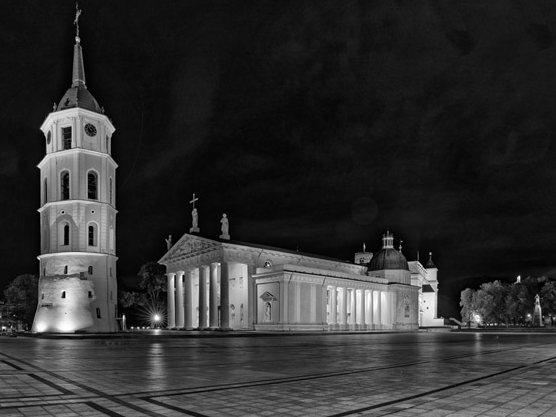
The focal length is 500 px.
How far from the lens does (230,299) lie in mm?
74814

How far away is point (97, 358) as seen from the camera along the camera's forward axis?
2127 centimetres

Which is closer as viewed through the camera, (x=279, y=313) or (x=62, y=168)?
(x=62, y=168)

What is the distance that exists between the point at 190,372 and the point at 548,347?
86.3 ft

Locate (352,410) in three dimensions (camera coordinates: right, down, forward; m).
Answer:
(1.44, 3.92, 9.65)

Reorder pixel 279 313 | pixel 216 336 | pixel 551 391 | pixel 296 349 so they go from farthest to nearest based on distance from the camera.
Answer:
pixel 279 313 → pixel 216 336 → pixel 296 349 → pixel 551 391

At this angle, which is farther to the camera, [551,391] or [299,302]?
[299,302]

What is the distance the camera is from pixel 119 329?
184 feet

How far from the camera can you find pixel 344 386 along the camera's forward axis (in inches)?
514

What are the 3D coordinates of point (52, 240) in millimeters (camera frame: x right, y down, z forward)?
(-22147, 3169, 48655)

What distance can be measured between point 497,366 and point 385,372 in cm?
534

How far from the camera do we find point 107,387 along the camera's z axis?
41.0 feet

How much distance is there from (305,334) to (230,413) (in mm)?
51180

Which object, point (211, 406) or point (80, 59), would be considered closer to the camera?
point (211, 406)

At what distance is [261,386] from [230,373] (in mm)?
3238

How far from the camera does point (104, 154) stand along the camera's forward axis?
51118 mm

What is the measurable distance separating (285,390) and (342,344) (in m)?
24.8

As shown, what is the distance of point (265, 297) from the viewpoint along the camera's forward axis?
69.6m

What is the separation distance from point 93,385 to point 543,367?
631 inches

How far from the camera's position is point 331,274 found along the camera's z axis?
3076 inches

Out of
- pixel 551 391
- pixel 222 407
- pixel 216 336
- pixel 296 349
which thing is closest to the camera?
pixel 222 407

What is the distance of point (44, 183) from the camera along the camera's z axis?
172 feet

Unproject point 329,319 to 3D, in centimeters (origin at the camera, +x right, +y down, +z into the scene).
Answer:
(800, 1733, 7750)
